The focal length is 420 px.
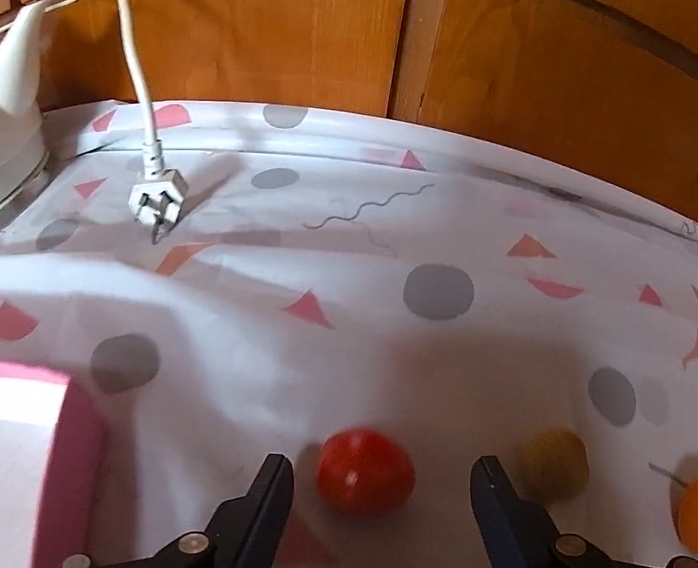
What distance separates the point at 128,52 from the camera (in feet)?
0.553

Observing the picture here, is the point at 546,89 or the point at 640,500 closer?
the point at 640,500

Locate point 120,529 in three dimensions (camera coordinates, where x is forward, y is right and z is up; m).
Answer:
(0.100, -0.076, -0.074)

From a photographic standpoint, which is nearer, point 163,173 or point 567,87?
point 163,173

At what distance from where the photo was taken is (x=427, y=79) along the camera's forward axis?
10.87 inches

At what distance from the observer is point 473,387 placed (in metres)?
0.158

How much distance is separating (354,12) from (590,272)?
23.6 centimetres

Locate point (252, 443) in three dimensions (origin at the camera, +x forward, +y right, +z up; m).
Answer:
(0.130, -0.033, -0.053)

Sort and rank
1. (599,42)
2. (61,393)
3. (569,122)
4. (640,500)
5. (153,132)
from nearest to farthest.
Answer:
(61,393) < (640,500) < (153,132) < (599,42) < (569,122)

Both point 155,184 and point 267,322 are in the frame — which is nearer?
point 267,322

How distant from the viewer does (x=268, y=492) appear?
8.9cm

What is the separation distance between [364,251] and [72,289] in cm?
14.7

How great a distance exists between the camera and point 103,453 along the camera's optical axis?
118 mm

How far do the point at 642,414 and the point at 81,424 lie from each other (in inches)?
9.32

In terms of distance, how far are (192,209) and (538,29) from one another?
0.260m

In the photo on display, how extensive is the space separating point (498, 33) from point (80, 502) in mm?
340

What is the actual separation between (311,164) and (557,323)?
18.4 centimetres

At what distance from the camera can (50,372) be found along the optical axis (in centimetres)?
10.7

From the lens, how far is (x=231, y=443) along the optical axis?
128 millimetres

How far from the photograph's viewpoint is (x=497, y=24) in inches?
9.29

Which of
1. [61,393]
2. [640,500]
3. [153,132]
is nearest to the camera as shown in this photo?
[61,393]

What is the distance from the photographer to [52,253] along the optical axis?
17.8 centimetres

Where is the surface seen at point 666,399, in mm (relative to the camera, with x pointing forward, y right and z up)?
(163, 165, -54)
